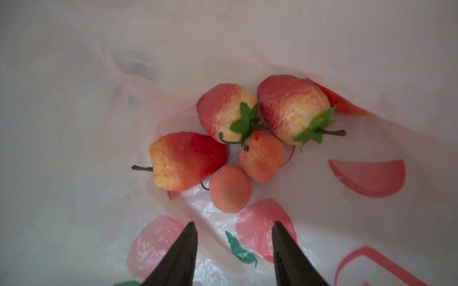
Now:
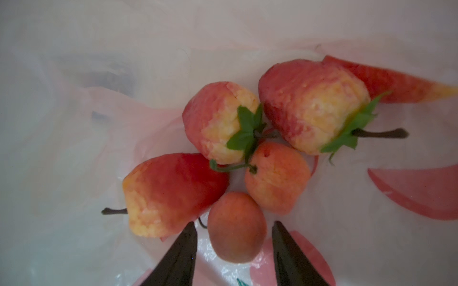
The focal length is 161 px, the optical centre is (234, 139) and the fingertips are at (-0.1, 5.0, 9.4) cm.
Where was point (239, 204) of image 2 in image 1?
[233, 171]
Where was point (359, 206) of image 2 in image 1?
[319, 185]
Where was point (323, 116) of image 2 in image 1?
[296, 116]
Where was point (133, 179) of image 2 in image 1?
[160, 144]
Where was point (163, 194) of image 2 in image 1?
[180, 157]
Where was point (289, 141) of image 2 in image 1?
[274, 131]
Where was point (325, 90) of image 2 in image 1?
[299, 99]
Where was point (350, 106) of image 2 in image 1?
[314, 112]
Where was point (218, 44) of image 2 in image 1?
[228, 55]
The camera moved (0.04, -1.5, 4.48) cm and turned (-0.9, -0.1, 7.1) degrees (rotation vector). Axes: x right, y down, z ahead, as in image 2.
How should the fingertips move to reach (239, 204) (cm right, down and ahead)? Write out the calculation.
Same point in image 1: (233, 171)
Lens distortion: small
Corrected for the turn = (233, 171) rotated by (0.9, 0.1, -7.1) degrees = (237, 168)
Shift in y = 168 − 204 = -36 px
Pixels from centre = 168 − 139 = 29 px
Depth = (focal length × move down − pixels from centre × move ahead) ÷ shift = (161 × (-1.5) − 29 × 4.48) ÷ (-36) = (-241.5 − 129.92) ÷ (-36) = -371.42 ÷ (-36) = 10.3 cm
Right of the camera ≈ 0.3 cm
Down from the camera ≈ 3.9 cm
Offset = (right, down, depth) − fingertips = (0.3, 3.9, 10.3) − (-0.1, 5.0, 9.4) = (0.4, -1.1, 0.9) cm
Is that point where the fingertips would close? maybe
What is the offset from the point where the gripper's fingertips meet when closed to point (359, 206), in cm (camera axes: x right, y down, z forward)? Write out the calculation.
Same point in image 1: (319, 185)
Lens distortion: small
Corrected for the turn = (319, 185) rotated by (0.9, 0.1, -7.1) degrees = (324, 172)
Shift in x = 324 − 359 = -35 px
Pixels from centre = 324 − 234 = 90 px
Depth = (focal length × move right − pixels from centre × move ahead) ÷ shift = (161 × 0.04 − 90 × 4.48) ÷ (-35) = (6.44 − 403.2) ÷ (-35) = -396.76 ÷ (-35) = 11.3 cm
Right of the camera ≈ 8.8 cm
Down from the camera ≈ 4.5 cm
Offset = (right, down, depth) − fingertips = (8.8, 4.5, 11.3) − (-0.1, 5.0, 9.4) = (8.9, -0.5, 1.9) cm
Is that point where the fingertips would close? no
